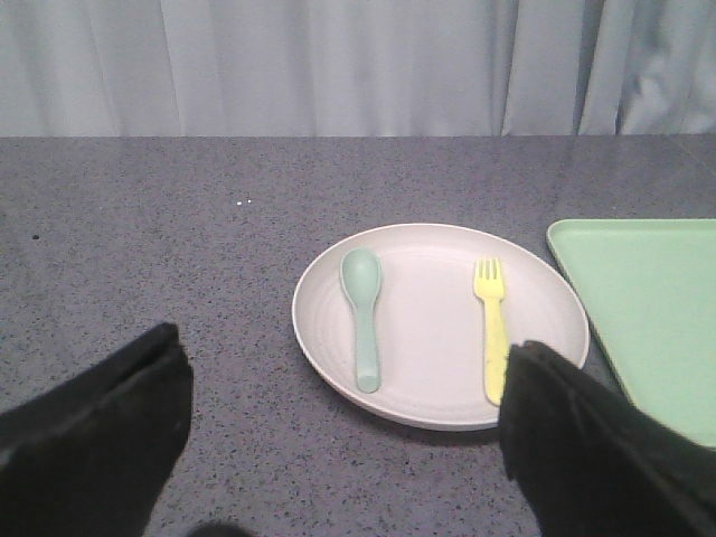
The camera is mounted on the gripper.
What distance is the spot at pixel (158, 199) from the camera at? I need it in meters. 0.614 metres
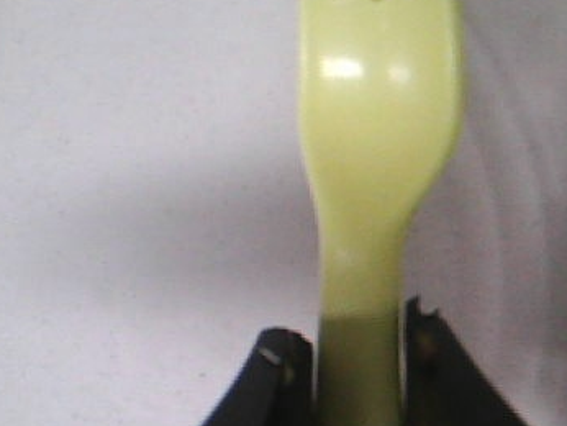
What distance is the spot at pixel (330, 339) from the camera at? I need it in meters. 0.110 metres
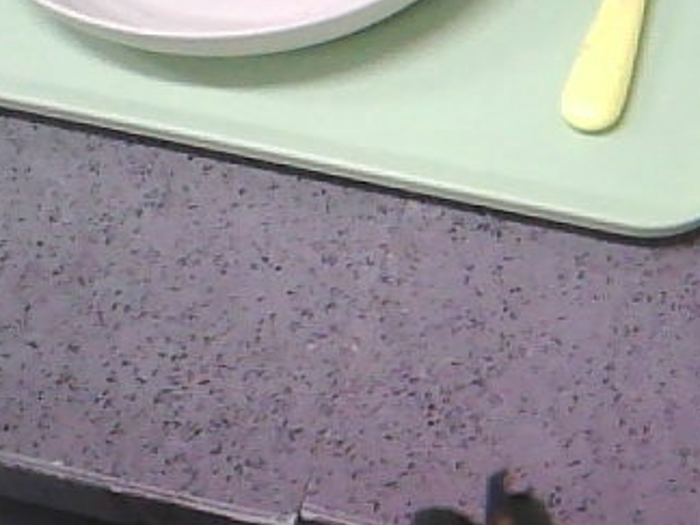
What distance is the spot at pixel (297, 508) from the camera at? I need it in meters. 0.313 metres
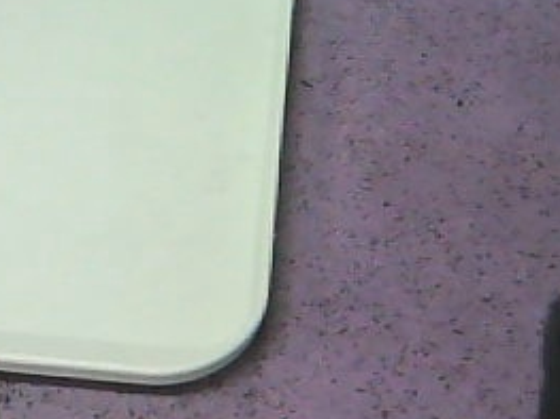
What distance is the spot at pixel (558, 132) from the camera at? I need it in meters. 0.422 metres
